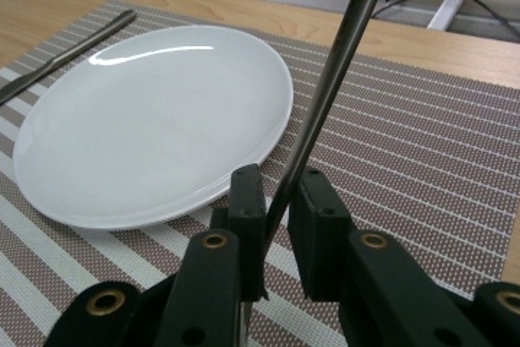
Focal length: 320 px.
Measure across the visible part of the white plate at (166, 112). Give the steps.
Physical size: about 19.2 cm
Opposite edges: (18, 181), (287, 73)
Apparent size = sqrt((287 - 18)^2 + (181 - 73)^2) = 290 px
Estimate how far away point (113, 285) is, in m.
0.06
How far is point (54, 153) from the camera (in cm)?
22.4
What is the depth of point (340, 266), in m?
0.08
